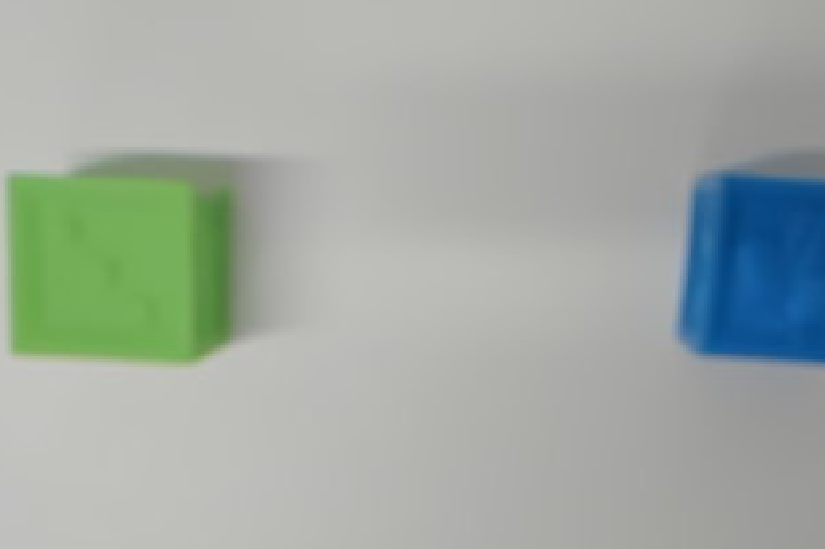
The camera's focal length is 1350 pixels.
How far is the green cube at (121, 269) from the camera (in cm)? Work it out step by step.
Real span ≈ 7.0 cm
Edges: (9, 269), (231, 269)
Apparent span = 231 − 9 = 222 px
Distance from the camera = focal length × real span / apparent span = 1350 × 7.0 / 222 = 42.6 cm
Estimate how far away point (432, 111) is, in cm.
44.8
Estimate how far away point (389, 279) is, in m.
0.458
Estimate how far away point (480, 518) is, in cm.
47.3
